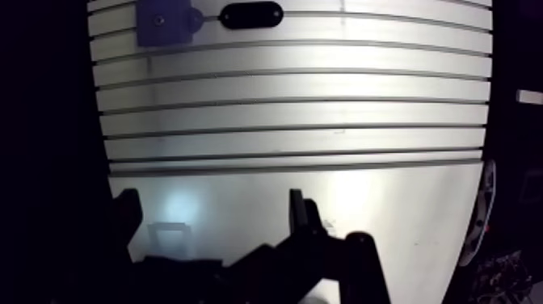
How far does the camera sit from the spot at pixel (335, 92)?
Depth: 0.526 m.

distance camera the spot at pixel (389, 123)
Close to 0.547 m.

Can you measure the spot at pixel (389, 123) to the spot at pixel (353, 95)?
Straight line: 0.090 m.

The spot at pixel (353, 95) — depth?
Its depth is about 0.532 m.

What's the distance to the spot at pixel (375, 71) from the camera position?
About 0.516 m from the camera.

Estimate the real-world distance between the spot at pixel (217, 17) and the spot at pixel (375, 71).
Approximately 0.292 m.

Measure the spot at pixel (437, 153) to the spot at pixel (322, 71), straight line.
Around 0.291 m, point to point.

